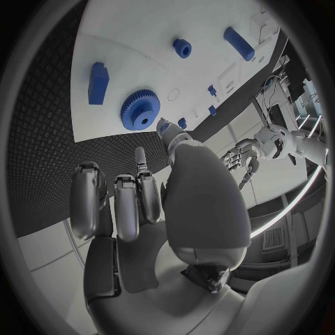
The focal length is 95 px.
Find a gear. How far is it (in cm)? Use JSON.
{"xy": [140, 111], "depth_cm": 11.1}
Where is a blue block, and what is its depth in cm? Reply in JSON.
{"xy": [98, 83], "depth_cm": 4.8}
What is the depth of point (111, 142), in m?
0.165
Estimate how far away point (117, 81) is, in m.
0.076
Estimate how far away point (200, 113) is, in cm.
27.3
